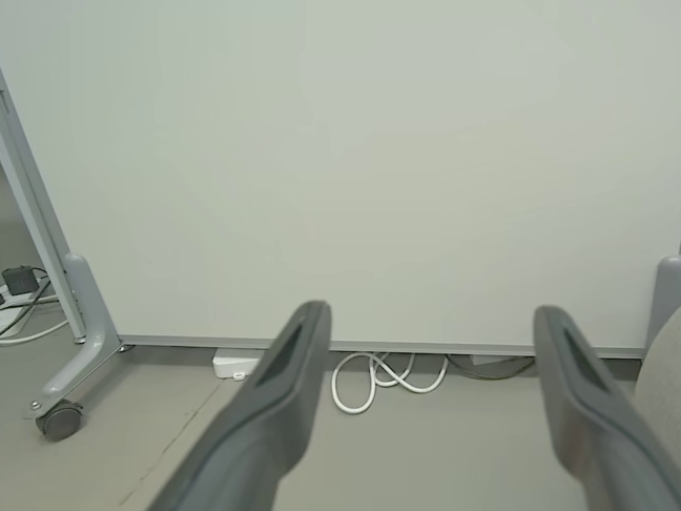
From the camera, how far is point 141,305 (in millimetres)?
974

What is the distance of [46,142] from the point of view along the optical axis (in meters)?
0.88

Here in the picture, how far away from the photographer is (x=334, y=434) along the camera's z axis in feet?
2.60

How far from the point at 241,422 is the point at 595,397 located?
0.05 meters

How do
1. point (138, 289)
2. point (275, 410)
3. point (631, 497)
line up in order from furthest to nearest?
point (138, 289)
point (275, 410)
point (631, 497)

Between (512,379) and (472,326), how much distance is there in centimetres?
13.4

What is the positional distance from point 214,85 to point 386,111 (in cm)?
23.7

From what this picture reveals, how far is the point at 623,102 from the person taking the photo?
599 mm

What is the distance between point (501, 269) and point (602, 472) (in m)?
0.71

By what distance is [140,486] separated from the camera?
76.9cm

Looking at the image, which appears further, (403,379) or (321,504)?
(403,379)

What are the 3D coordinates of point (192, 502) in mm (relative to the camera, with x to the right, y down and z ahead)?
(-19, 32, 68)

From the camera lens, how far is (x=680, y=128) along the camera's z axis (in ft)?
1.93

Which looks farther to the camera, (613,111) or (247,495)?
(613,111)

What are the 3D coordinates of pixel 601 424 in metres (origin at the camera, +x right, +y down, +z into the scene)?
(0.037, 0.024, 0.067)

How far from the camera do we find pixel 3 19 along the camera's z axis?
80.4 centimetres

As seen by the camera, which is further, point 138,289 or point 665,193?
point 138,289

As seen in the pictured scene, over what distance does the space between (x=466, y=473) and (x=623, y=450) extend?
2.247 feet

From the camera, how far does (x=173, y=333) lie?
98.2 centimetres

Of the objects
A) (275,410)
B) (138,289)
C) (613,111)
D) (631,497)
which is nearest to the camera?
(631,497)

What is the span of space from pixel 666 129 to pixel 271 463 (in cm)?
69.1

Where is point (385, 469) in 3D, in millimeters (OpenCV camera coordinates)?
(61, 304, 711)

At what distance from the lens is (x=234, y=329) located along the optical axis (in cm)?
93.8
